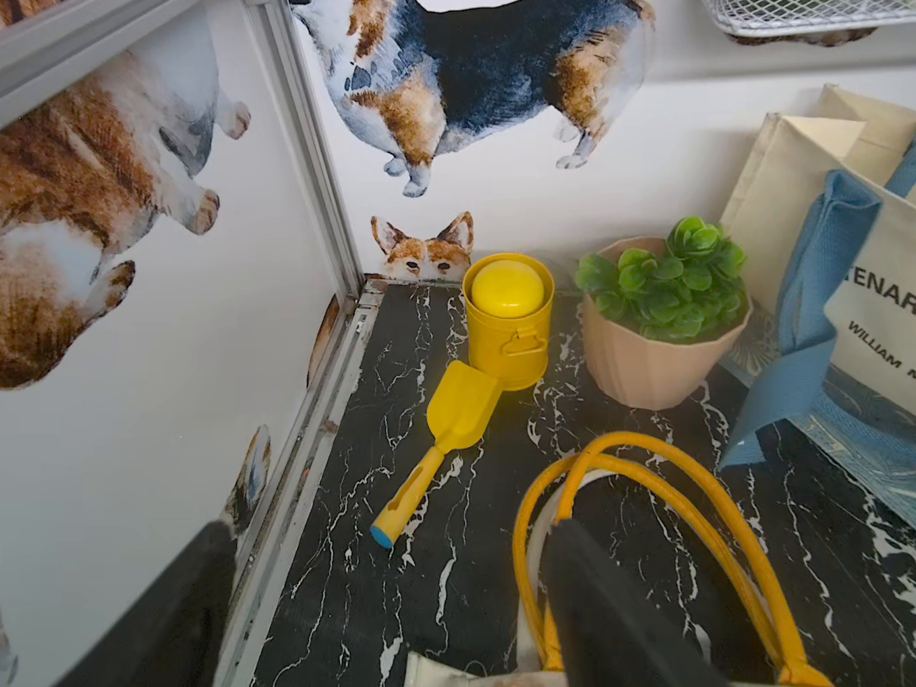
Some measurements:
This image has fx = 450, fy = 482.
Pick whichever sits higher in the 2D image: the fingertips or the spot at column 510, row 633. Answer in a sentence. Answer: The fingertips are higher in the 2D image.
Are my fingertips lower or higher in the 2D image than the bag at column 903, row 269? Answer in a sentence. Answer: The fingertips are lower in the 2D image.
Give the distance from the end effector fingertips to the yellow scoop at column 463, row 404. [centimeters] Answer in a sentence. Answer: The yellow scoop at column 463, row 404 lies roughly 40.2 centimeters from the fingertips.
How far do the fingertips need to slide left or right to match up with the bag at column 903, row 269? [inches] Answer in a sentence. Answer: The lateral move that lines the hand up with the bag at column 903, row 269 is 13.4 inches to the right.
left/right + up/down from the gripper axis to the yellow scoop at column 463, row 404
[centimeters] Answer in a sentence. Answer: The gripper should go 7.5 centimeters to the right and 23.4 centimeters down.
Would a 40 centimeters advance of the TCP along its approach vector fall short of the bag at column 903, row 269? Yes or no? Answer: no
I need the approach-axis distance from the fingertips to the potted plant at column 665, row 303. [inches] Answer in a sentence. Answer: The fingertips would draw even with the potted plant at column 665, row 303 after a forward move of 10.6 inches.
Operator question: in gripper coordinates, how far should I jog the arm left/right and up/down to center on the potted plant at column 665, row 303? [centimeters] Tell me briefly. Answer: You'd move 22.7 centimeters to the right and 9.2 centimeters down.
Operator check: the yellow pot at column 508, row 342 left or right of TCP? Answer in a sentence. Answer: To grasp the yellow pot at column 508, row 342, the jaws have to slide right.
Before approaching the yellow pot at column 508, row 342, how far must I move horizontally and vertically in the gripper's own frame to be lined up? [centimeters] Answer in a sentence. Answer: It's 11.5 centimeters to the right and 16.1 centimeters down in the gripper's frame.
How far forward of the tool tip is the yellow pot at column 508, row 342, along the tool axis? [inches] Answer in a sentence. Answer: The forward offset of the yellow pot at column 508, row 342 from the gripper's fingertips along the approach axis is 12.6 inches.
